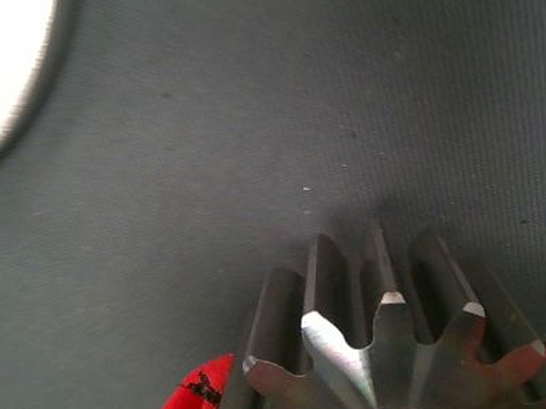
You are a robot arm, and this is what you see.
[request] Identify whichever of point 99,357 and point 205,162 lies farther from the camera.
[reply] point 99,357
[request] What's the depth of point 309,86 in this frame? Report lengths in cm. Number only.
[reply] 10.0
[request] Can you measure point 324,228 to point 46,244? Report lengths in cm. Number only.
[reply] 5.9
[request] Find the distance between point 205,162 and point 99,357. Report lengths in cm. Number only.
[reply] 5.8
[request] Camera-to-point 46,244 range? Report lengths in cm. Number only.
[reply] 11.8
